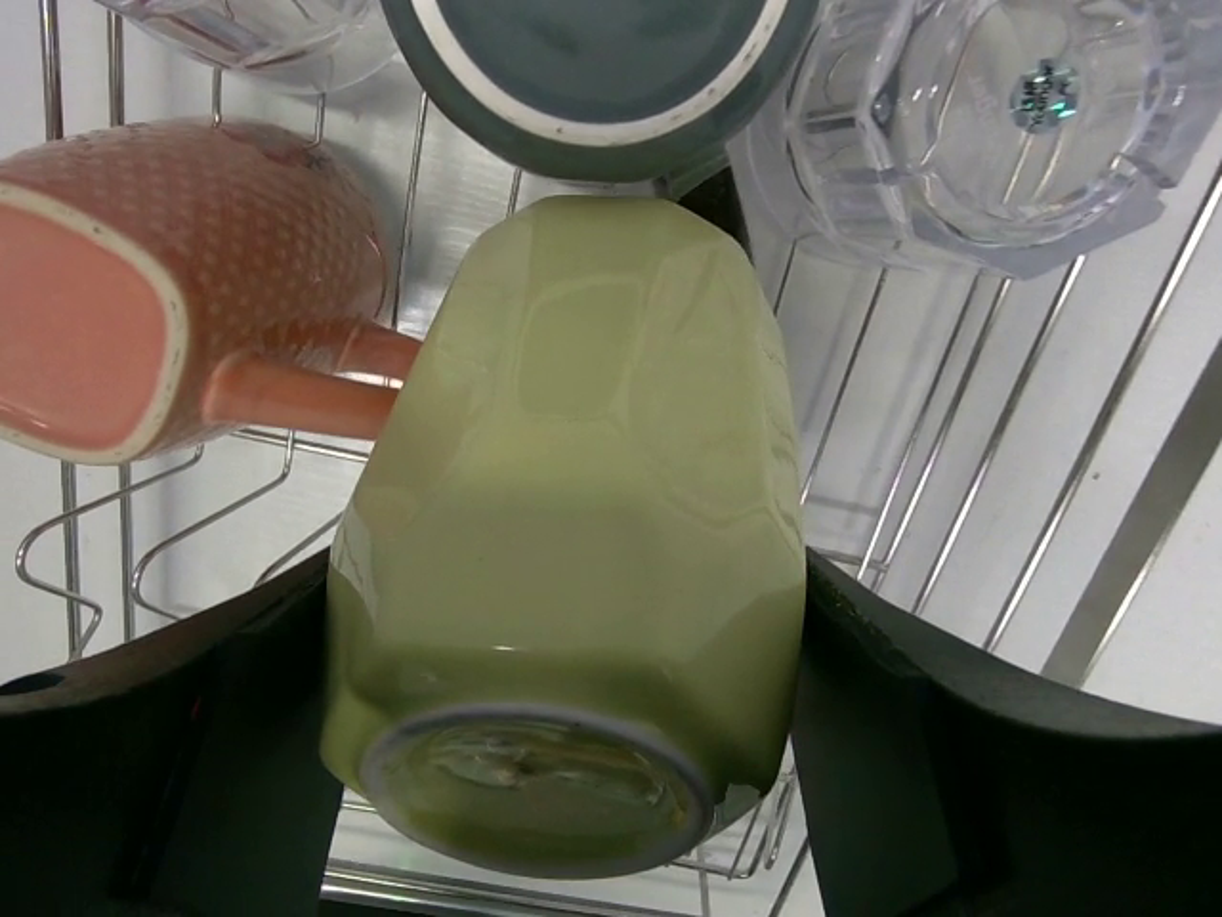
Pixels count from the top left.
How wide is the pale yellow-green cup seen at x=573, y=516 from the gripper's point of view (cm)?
6.8 centimetres.
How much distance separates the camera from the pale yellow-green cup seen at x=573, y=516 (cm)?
9.8 centimetres.
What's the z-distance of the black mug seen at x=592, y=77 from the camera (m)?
0.135 metres.
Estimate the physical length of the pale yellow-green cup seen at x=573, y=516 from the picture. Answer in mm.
118 millimetres.
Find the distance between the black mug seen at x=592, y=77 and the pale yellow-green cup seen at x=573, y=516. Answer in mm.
85 millimetres.
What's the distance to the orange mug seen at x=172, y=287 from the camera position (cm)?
13.6 centimetres.
